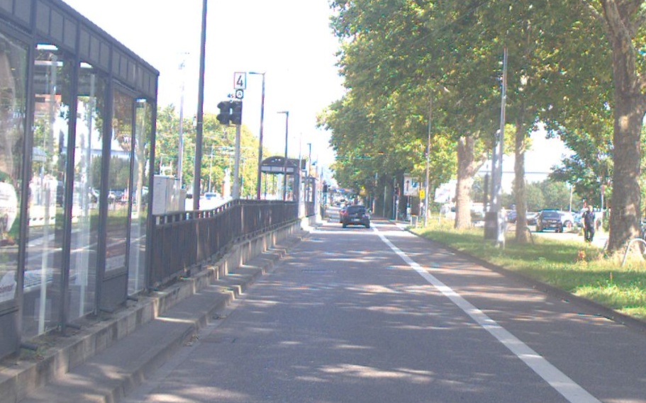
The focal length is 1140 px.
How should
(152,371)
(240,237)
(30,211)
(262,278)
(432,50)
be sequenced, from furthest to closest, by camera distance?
(432,50), (240,237), (262,278), (152,371), (30,211)

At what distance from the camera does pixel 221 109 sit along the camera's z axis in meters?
27.7

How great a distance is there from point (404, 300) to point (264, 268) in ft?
27.3

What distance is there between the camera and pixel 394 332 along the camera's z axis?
13071 millimetres

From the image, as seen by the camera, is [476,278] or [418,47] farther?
[418,47]

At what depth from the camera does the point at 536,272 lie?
23.1m

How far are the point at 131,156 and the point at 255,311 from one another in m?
3.80

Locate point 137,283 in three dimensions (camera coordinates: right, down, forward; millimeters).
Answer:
(-2109, 895, 13202)

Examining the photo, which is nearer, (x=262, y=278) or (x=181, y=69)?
(x=181, y=69)

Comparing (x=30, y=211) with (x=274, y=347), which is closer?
(x=30, y=211)

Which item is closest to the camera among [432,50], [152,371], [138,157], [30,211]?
[30,211]

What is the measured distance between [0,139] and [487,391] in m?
4.18

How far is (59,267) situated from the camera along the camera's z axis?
9.76 metres

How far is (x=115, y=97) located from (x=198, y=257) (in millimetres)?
7524

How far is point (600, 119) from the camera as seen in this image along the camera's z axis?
156 feet

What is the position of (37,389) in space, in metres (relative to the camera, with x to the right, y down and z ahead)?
(-1.97, 1.23, 8.01)

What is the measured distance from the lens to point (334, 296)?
707 inches

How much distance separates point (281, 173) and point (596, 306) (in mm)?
39728

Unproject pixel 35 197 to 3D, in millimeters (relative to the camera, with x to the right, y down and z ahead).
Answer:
(-2039, -31, 8244)

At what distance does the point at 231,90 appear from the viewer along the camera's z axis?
2772 cm

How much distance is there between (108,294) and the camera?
11.1m

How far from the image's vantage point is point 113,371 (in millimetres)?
9053

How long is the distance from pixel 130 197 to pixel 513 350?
14.1 ft
